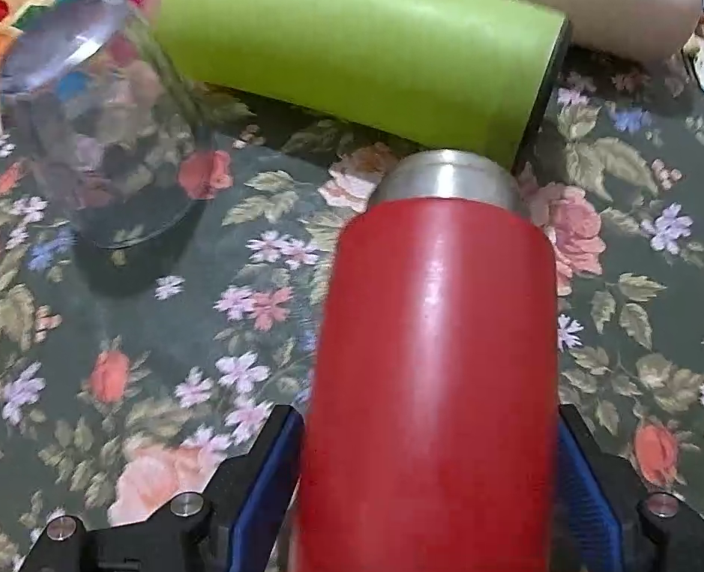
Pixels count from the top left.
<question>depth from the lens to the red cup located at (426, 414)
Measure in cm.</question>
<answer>~8.2 cm</answer>
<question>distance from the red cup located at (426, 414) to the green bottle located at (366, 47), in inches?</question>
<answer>~4.6 in</answer>
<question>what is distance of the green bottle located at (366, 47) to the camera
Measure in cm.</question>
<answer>~13.9 cm</answer>
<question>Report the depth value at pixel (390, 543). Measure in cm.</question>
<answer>~7.5 cm</answer>
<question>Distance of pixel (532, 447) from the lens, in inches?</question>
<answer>~3.3 in</answer>
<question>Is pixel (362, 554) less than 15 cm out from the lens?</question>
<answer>yes</answer>
